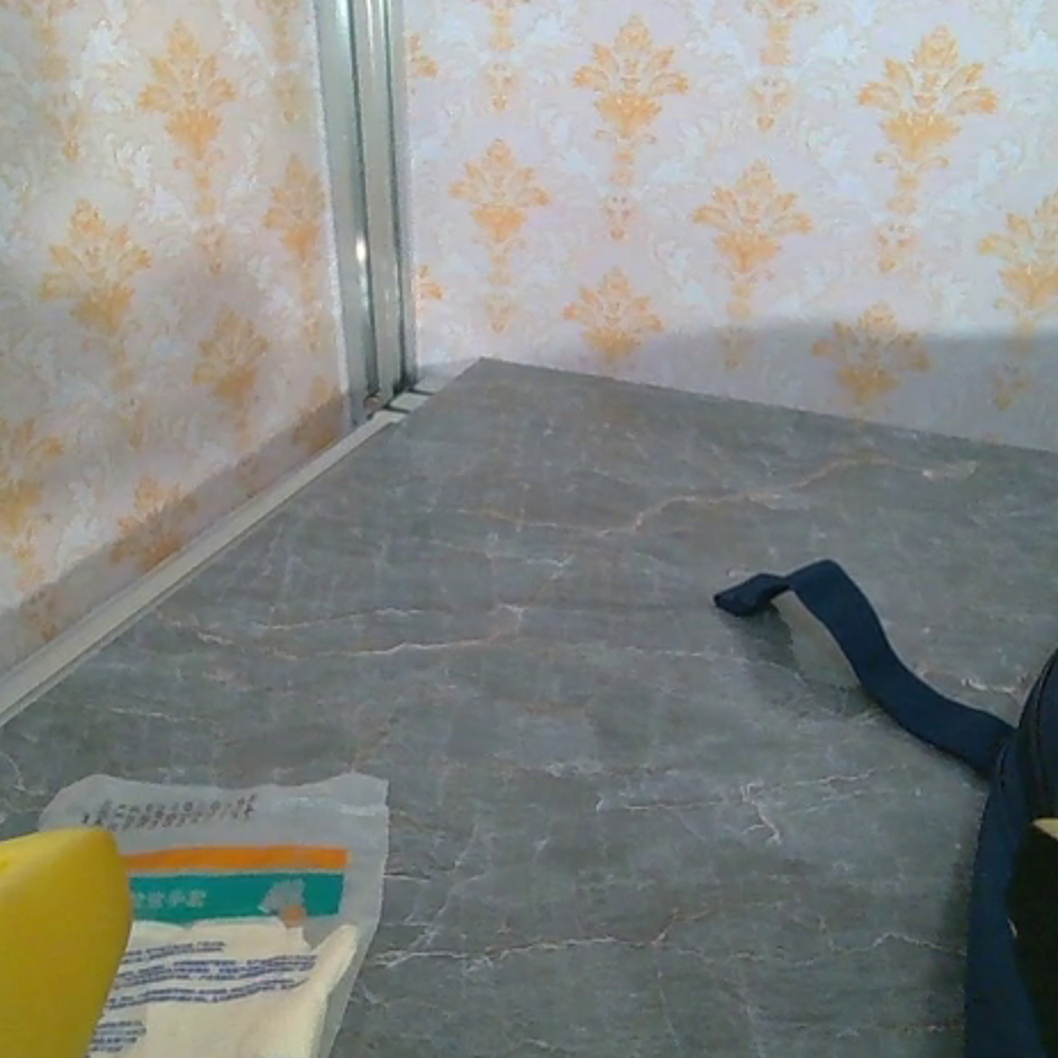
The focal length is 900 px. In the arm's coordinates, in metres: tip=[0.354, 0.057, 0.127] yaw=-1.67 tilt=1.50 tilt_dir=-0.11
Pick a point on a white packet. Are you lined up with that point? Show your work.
White packet: at (227, 906)
Spot straight below the gripper: below the image
Gap right in the image ≈ -0.074 m
Gap up in the image ≈ 0.080 m
Image right, in the arm's axes = (cos(yaw), sin(yaw)) = (cos(-1.67), sin(-1.67)) = (-0.099, -0.995)
Image up, in the arm's axes = (-sin(yaw), cos(yaw)) = (0.995, -0.099)
Move = gap right * image right + gap up * image up = -0.074 * (-0.099, -0.995) + 0.080 * (0.995, -0.099) = (0.087, 0.066) m
Goal = tip + move = (0.354, 0.057) + (0.087, 0.066) = (0.441, 0.123) m
Distance to move = sqrt(0.087^2 + 0.066^2) = 0.109 m
Lined up (within 0.02 m)? 0.109 >= 0.02, so no
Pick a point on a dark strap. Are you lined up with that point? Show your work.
Dark strap: at (855, 654)
Spot straight below the gripper: below the image
Gap right in the image ≈ 0.106 m
Gap up in the image ≈ 0.177 m
Image right, in the arm's axes = (cos(yaw), sin(yaw)) = (cos(-1.67), sin(-1.67)) = (-0.099, -0.995)
Image up, in the arm's axes = (-sin(yaw), cos(yaw)) = (0.995, -0.099)
Move = gap right * image right + gap up * image up = 0.106 * (-0.099, -0.995) + 0.177 * (0.995, -0.099) = (0.166, -0.123) m
Goal = tip + move = (0.354, 0.057) + (0.166, -0.123) = (0.520, -0.066) m
Distance to move = sqrt(0.166^2 + (-0.123)^2) = 0.207 m
Lined up (within 0.02 m)? 0.207 >= 0.02, so no
